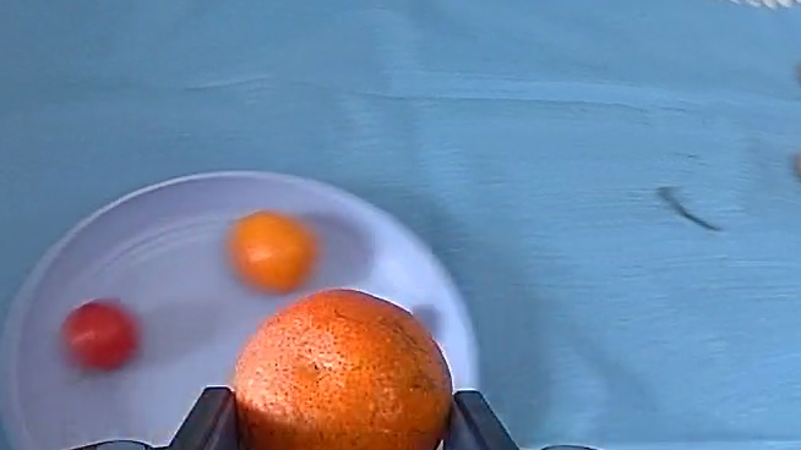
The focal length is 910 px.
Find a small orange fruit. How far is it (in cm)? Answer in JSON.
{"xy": [271, 250], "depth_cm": 39.5}
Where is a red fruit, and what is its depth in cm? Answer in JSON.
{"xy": [99, 335], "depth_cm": 36.0}
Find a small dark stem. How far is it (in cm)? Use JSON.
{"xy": [684, 210], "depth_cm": 45.9}
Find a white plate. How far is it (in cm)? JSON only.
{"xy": [179, 219], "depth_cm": 41.5}
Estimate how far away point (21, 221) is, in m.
0.42
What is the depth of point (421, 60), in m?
0.51
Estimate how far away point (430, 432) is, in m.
0.13
